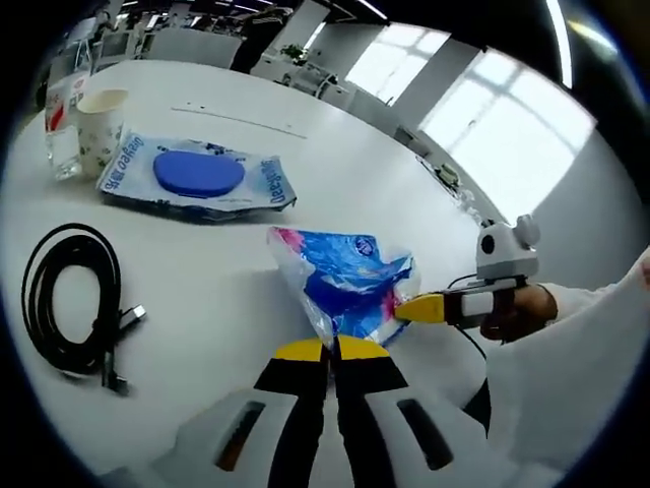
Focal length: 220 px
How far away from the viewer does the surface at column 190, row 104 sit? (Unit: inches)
The depth is 11.2 in.

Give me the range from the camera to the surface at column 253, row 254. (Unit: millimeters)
180 mm or so.

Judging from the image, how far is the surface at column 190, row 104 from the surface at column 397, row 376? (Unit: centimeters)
~48.7 cm

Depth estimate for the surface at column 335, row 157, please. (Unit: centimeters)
Around 43.3 cm.

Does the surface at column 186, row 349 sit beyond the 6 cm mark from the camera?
yep

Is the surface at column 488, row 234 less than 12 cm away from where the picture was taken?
nope

